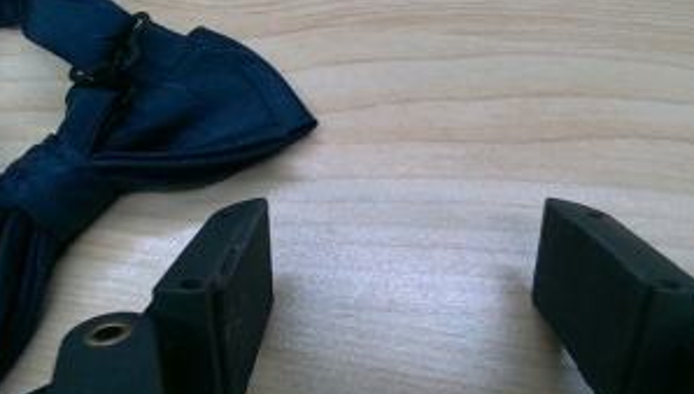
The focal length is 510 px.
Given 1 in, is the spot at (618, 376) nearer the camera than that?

No

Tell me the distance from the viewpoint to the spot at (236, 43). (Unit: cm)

14.2 cm

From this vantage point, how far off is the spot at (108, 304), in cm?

10.7 cm

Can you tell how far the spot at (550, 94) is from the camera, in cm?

13.7 cm

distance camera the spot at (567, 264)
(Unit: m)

0.083 m

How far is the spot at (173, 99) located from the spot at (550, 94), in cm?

9.7 cm

